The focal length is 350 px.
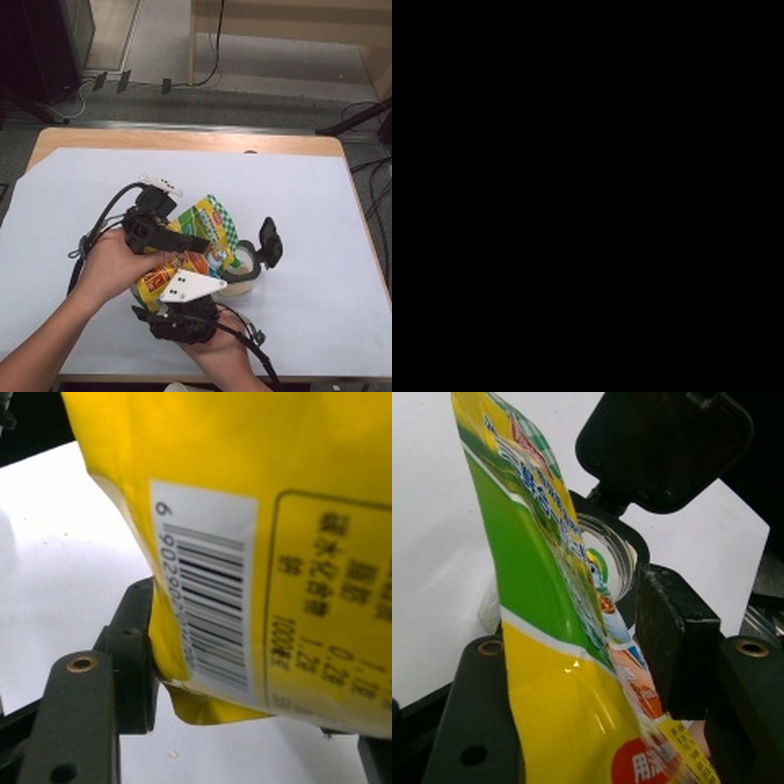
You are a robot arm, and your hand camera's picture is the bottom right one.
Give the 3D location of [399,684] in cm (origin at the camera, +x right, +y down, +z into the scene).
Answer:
(-10.9, 5.6, 19.6)

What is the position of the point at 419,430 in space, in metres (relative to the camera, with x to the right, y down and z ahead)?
(-0.133, -0.124, 0.267)

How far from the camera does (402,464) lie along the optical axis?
0.249m

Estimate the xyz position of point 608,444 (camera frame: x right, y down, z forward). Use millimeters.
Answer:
(11, -77, 191)

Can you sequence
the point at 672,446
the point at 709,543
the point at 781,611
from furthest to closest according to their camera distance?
the point at 781,611
the point at 709,543
the point at 672,446

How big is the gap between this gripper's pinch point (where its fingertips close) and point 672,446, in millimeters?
114

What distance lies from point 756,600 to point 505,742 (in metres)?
1.543

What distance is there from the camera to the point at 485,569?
0.251 metres

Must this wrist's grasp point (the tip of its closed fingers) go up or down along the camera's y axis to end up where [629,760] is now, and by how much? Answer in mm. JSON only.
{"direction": "down", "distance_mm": 26}

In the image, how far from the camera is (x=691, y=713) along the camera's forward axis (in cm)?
8.5

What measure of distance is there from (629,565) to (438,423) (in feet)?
0.661

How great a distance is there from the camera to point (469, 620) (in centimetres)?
23.1

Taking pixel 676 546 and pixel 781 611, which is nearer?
pixel 676 546

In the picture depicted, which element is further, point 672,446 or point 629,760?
point 672,446

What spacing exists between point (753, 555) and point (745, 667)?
38.1 cm

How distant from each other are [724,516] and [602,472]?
259 mm

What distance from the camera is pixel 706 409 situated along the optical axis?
0.549ft

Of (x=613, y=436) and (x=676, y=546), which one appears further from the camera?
(x=676, y=546)

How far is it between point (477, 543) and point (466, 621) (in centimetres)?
6.1

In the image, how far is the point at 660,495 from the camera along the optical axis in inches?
8.23

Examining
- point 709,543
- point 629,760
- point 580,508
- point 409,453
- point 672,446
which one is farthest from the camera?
point 709,543

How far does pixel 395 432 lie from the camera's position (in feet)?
0.843

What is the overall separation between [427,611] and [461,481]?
110 millimetres

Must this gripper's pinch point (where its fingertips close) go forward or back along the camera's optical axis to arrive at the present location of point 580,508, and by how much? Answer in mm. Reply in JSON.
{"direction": "forward", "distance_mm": 94}

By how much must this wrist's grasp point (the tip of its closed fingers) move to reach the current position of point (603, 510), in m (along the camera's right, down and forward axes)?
(0.007, -0.053, 0.102)

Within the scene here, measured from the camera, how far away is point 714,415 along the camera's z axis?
168mm

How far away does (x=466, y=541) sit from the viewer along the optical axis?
25.1cm
